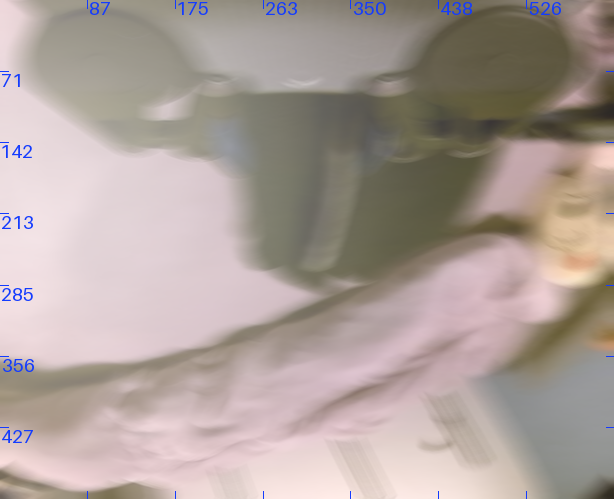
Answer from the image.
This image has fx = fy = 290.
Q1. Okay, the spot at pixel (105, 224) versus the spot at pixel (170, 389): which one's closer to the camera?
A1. the spot at pixel (105, 224)

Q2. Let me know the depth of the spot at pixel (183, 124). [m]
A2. 0.07 m

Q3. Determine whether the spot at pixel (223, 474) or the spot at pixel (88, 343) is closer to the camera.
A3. the spot at pixel (88, 343)

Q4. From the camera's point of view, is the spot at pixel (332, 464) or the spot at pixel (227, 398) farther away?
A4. the spot at pixel (332, 464)

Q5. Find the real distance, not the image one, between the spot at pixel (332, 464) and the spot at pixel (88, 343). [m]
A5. 1.60 m

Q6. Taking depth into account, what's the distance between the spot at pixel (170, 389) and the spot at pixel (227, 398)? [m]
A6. 0.08 m

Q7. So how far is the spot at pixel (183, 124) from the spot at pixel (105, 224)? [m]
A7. 0.18 m

